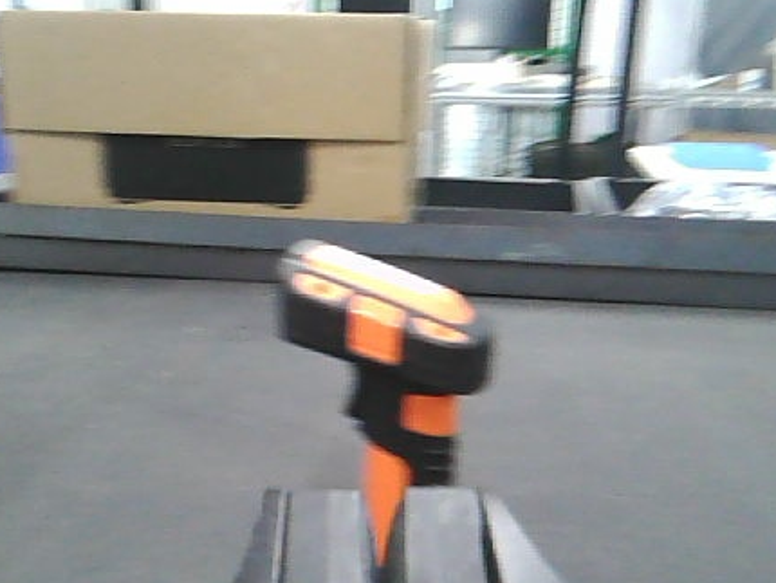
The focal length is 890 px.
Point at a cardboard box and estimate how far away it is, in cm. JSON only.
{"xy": [305, 101], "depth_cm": 100.8}
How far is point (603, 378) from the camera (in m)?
0.770
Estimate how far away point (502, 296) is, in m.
0.994
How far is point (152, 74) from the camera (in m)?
1.014
